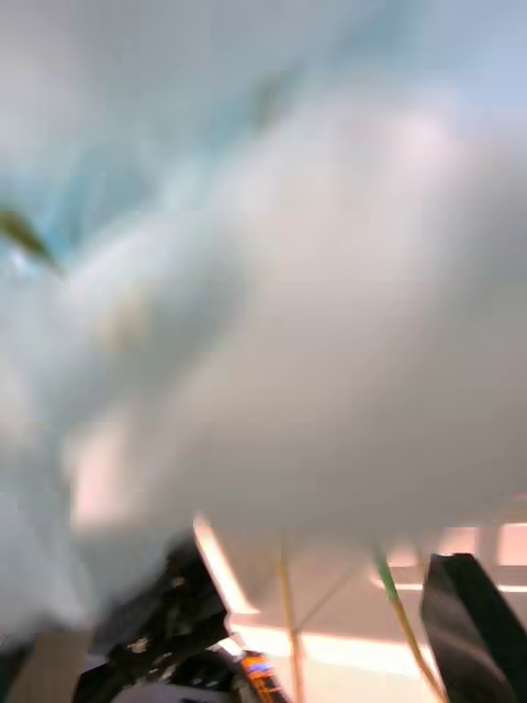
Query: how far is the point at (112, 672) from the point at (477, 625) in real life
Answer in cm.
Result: Approx. 59 cm.
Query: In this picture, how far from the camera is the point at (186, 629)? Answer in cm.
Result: Approx. 53 cm.
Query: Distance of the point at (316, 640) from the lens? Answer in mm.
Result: Approx. 181 mm.
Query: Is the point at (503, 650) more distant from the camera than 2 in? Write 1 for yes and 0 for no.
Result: 1
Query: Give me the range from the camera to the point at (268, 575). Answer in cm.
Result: Approx. 23 cm.
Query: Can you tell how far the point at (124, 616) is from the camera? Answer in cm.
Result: Approx. 54 cm.
